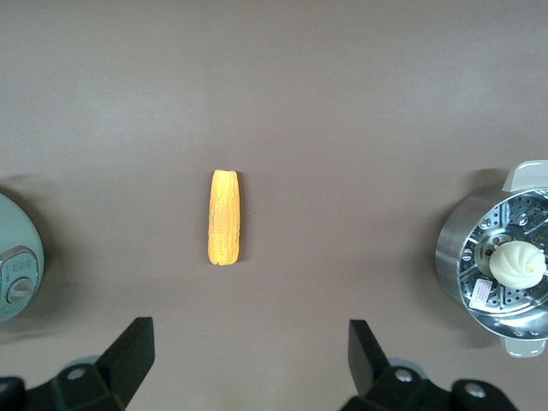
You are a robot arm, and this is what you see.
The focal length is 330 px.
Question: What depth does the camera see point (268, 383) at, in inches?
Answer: 24.4in

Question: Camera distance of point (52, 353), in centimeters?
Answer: 61.4cm

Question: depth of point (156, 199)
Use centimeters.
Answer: 56.2cm

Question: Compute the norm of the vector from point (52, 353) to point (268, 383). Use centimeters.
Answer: 40.8cm

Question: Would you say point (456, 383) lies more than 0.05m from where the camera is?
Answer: yep

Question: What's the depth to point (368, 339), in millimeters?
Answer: 128mm

